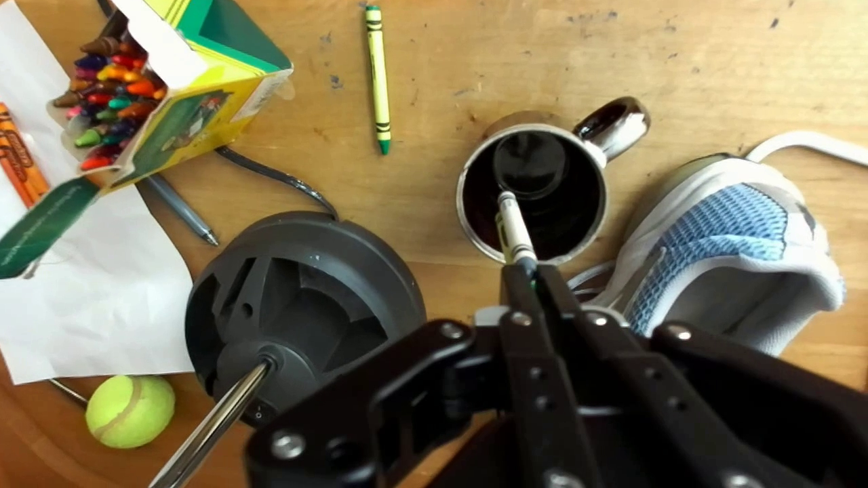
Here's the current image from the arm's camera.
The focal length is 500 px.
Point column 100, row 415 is 0.053 m above the work surface.
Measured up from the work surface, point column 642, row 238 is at 0.030 m.
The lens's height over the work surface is 0.323 m.
